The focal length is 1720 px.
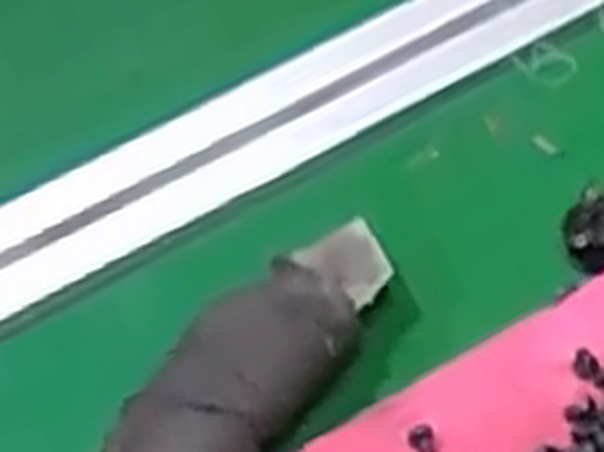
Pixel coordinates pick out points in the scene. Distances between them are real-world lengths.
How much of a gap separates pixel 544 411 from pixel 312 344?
5.1 centimetres

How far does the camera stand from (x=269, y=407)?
34.5cm

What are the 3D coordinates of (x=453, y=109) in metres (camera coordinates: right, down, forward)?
(0.036, -0.028, 0.410)

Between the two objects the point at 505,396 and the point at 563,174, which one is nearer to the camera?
the point at 505,396

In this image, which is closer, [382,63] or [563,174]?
[563,174]

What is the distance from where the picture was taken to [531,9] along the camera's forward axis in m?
0.437

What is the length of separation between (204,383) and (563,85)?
0.376 ft

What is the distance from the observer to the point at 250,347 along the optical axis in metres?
0.344

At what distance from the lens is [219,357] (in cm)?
34.5

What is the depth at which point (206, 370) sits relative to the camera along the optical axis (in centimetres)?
34.5

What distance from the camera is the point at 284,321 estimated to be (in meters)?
0.346

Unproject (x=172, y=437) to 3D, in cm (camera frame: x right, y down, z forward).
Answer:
(-2.5, 4.1, 34.0)

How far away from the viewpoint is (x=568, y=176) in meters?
0.390

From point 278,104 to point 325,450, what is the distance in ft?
0.429

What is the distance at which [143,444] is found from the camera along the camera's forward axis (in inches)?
13.39

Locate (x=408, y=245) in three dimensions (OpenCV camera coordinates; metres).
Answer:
(0.024, 0.005, 0.396)

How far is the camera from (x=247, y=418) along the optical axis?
1.128 ft

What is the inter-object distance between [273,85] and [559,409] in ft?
0.498

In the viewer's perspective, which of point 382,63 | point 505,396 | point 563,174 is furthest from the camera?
point 382,63

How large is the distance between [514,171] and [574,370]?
76 millimetres

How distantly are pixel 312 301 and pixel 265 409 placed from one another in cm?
2.6

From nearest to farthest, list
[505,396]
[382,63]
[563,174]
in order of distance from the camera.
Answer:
[505,396], [563,174], [382,63]
